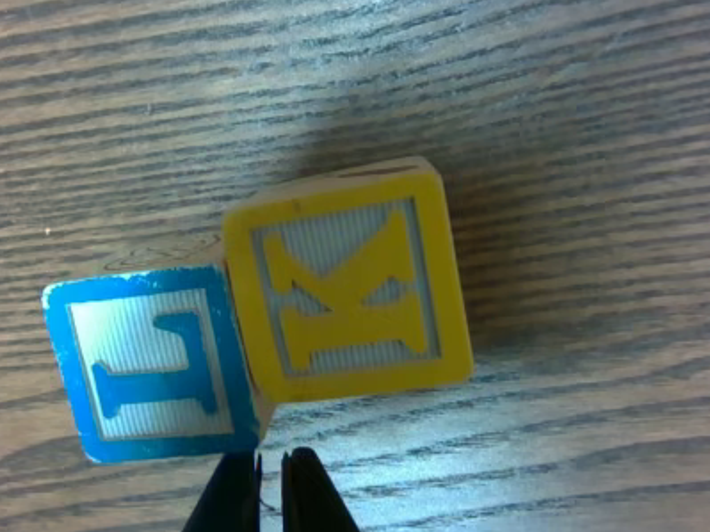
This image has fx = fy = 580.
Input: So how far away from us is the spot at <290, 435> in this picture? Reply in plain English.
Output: The spot at <290, 435> sits about 118 mm away.
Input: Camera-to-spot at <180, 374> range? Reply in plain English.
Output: Maybe 82 mm.
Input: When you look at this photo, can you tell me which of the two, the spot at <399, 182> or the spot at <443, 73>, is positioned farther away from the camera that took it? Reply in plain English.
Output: Probably the spot at <443, 73>.
